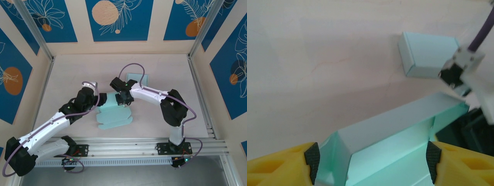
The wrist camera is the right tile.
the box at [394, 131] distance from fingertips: 58 millimeters
